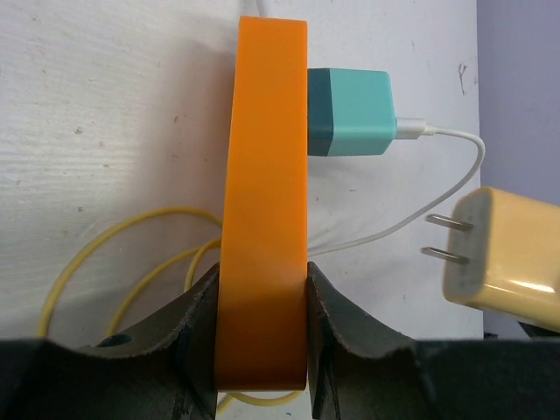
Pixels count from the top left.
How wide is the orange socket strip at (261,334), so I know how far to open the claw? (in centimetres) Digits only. 3.0
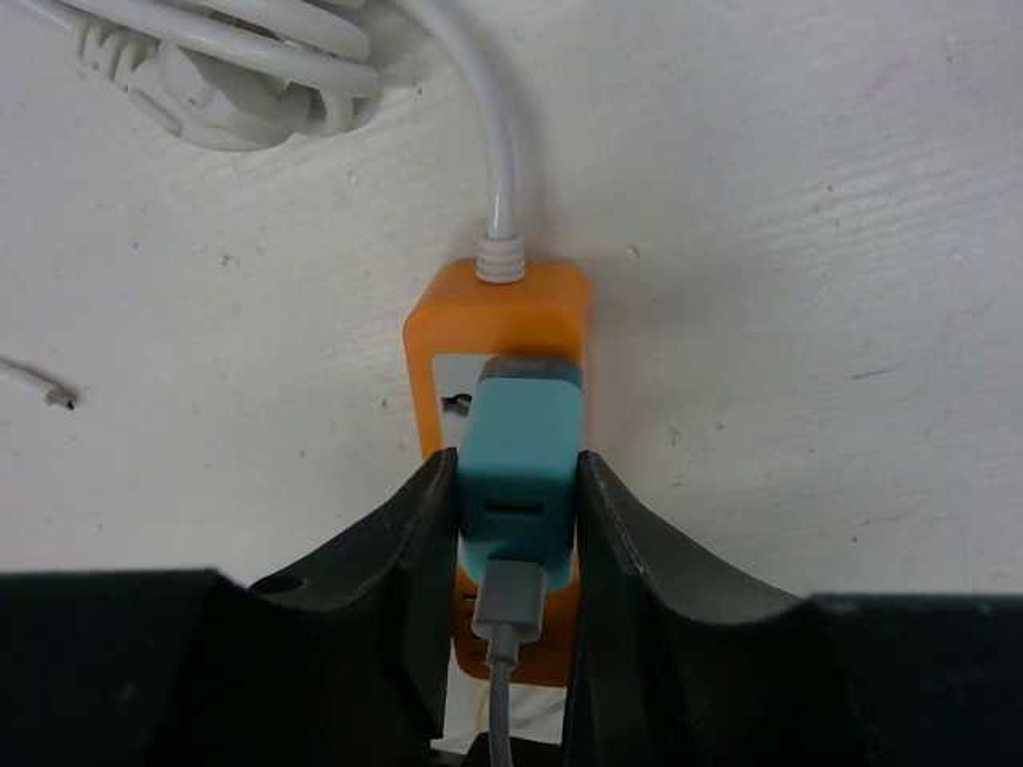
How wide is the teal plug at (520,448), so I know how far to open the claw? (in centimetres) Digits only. 2.5
